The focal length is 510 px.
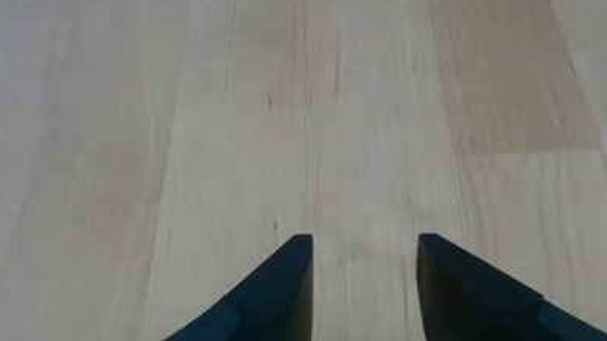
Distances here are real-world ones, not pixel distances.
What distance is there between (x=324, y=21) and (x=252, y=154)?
6.4 cm

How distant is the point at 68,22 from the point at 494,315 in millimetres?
202

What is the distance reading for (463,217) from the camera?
0.498 feet

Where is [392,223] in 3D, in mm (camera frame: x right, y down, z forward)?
(27, 16, 153)

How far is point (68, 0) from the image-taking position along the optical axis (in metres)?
0.215

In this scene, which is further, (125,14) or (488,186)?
(125,14)

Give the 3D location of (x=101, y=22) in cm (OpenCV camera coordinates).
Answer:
(-8.2, -6.0, 20.7)

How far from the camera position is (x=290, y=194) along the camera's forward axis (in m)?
0.161

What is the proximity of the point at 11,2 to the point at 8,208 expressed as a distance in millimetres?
102

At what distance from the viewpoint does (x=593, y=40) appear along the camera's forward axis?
0.590 feet

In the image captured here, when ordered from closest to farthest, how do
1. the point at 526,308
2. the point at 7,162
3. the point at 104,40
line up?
1. the point at 526,308
2. the point at 7,162
3. the point at 104,40

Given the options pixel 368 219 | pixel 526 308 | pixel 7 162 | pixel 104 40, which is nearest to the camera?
pixel 526 308

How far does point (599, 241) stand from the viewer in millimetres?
144

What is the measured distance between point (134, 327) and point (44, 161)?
70 millimetres

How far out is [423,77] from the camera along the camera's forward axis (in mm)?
179

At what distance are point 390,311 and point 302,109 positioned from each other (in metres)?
0.074

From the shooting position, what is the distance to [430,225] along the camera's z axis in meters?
0.152

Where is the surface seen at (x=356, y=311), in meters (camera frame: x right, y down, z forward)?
(0.015, 0.039, 0.141)

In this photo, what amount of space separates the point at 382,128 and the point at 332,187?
0.028 meters

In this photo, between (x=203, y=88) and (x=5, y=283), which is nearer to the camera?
(x=5, y=283)

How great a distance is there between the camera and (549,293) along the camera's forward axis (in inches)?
5.45

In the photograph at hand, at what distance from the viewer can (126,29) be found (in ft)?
0.670

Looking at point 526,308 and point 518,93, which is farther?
point 518,93
